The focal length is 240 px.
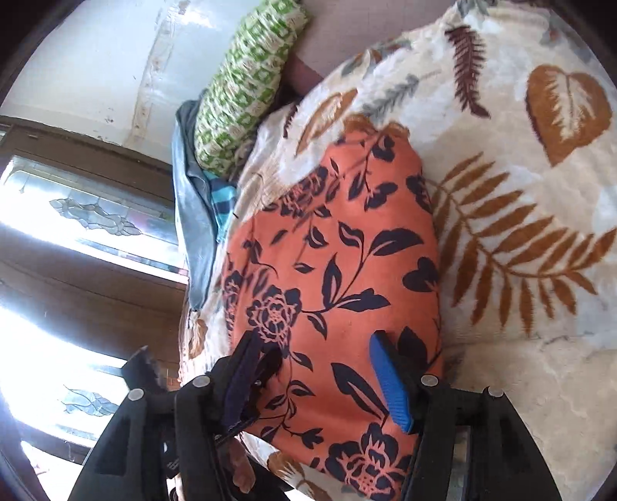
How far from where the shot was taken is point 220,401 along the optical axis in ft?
0.224

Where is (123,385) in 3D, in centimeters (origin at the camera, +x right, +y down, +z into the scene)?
(-15.1, 9.1, 12.7)

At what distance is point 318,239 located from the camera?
19.2cm

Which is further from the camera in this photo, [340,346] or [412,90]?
[412,90]

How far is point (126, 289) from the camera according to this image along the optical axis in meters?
0.820

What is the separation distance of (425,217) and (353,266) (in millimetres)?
58

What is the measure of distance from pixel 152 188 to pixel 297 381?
1.242 meters

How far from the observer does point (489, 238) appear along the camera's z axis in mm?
136

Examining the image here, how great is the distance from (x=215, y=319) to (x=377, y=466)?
0.405 metres

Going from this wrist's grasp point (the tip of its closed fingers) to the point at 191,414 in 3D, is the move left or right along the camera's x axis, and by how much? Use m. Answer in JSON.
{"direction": "left", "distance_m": 0.040}

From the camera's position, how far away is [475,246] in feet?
0.469

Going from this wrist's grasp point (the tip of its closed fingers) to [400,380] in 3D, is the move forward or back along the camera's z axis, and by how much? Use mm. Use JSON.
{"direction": "back", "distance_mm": 51}

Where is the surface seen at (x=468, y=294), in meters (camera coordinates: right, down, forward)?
(0.108, 0.015, 0.138)

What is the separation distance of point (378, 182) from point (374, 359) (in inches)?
4.53

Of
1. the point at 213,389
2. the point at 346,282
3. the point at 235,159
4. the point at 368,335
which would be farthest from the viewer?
the point at 235,159

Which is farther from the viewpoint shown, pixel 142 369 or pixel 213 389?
pixel 142 369

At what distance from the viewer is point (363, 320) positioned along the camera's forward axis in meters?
0.136

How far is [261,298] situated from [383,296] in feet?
0.431

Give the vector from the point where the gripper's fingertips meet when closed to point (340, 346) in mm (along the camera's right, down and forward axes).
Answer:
(17, 11, 17)

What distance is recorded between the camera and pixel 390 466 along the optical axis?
9.4 cm

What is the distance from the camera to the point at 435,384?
0.072 metres

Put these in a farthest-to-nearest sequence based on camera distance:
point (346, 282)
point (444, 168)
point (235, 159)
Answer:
point (235, 159) → point (444, 168) → point (346, 282)

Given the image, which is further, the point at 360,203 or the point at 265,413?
the point at 265,413

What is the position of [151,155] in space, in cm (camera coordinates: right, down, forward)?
(-85.7, -62.3, 93.6)

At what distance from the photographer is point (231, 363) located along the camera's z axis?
87mm

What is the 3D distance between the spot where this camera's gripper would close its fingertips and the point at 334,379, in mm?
40

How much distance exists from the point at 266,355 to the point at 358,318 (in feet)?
0.338
